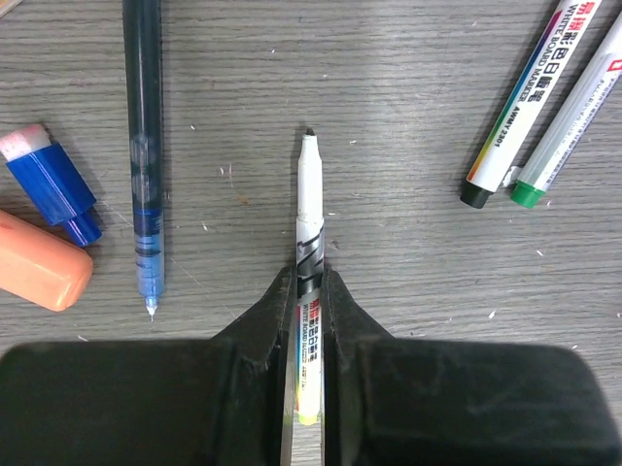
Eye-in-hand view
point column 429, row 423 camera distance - 0.032 meters
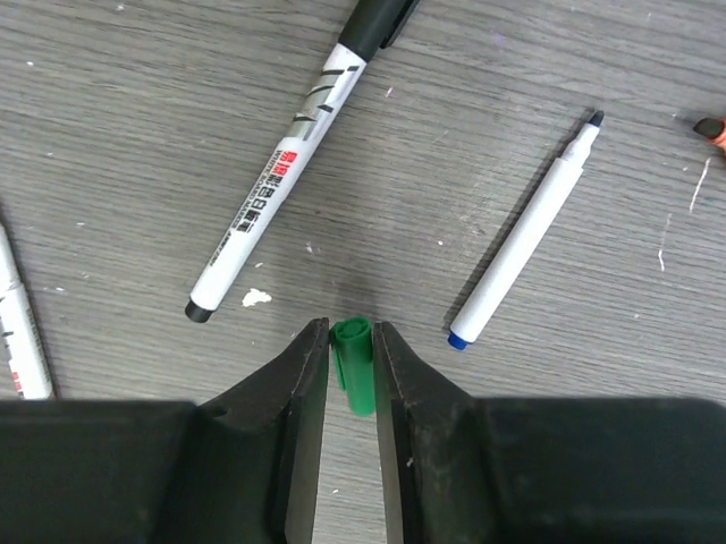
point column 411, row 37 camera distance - 0.128 meters
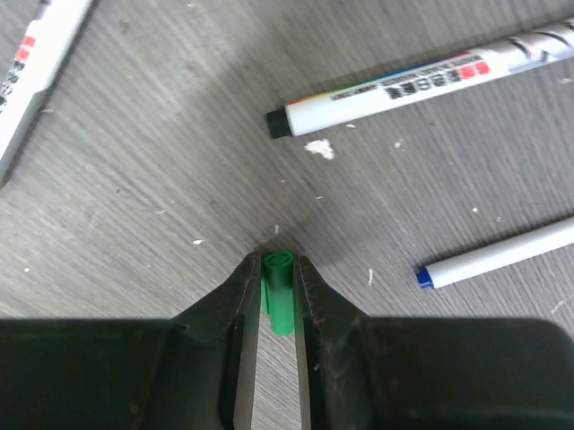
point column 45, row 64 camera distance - 0.102 meters
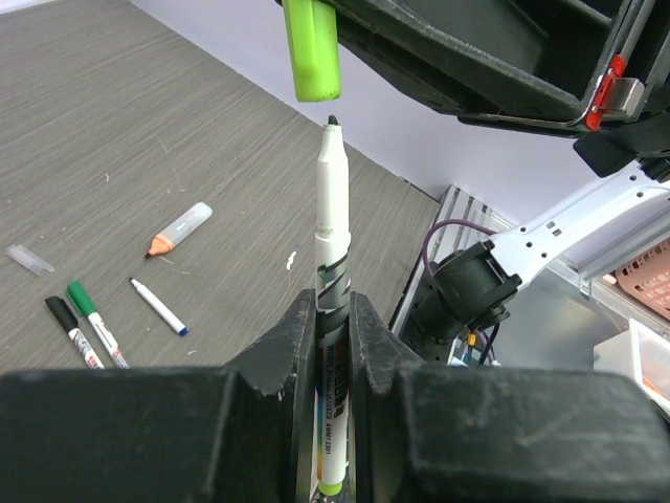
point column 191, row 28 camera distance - 0.753 meters
